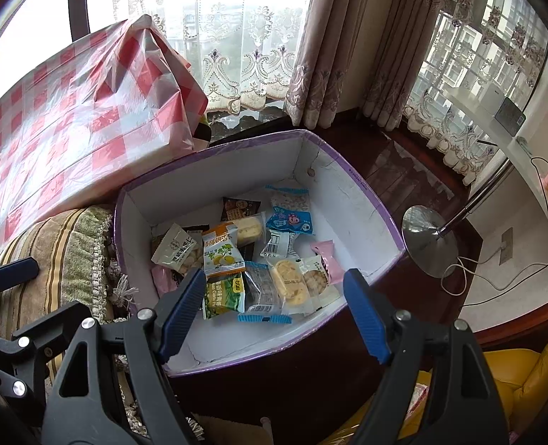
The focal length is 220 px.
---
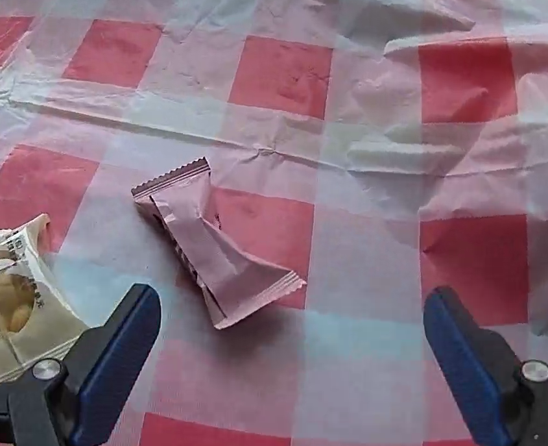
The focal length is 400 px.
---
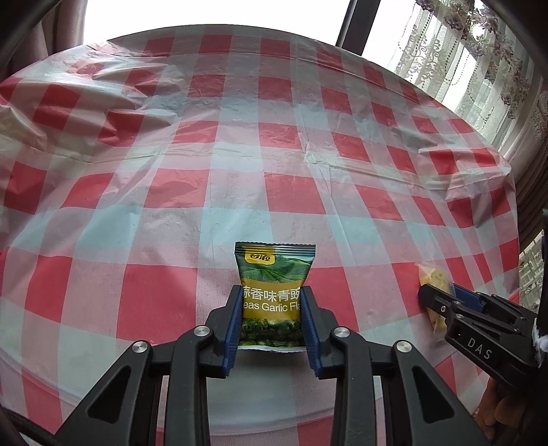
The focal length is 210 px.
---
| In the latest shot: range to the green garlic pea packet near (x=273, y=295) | 0.116 meters. |
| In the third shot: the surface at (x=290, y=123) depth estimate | 0.277 meters. |
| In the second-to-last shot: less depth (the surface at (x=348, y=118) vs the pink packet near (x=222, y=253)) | The pink packet near (x=222, y=253). |
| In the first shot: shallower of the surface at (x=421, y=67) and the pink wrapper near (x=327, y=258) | The pink wrapper near (x=327, y=258). |
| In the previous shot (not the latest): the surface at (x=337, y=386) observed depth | 0.152 meters. |
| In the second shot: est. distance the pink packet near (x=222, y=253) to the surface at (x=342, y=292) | 0.059 meters. |
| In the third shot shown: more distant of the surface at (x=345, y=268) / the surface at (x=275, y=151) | The surface at (x=275, y=151). |
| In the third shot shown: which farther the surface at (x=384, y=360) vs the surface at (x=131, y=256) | The surface at (x=131, y=256). |
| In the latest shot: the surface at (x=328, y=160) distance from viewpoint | 0.256 meters. |
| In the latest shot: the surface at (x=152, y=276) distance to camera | 0.129 meters. |
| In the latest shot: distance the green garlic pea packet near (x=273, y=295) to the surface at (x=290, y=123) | 0.256 meters. |
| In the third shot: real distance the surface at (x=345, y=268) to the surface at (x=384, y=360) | 0.106 meters. |
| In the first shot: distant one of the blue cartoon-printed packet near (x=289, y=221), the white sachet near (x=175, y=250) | The blue cartoon-printed packet. |
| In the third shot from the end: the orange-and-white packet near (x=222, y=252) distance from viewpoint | 0.278 meters. |
